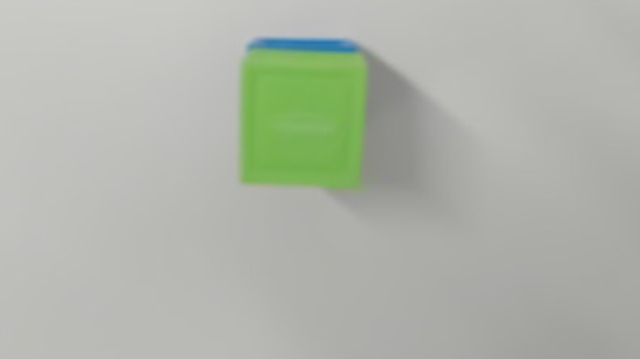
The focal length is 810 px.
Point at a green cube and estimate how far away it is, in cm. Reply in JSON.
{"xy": [305, 85], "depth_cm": 34.8}
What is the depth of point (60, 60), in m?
0.446
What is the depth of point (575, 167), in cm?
46.6
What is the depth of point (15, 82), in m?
0.449
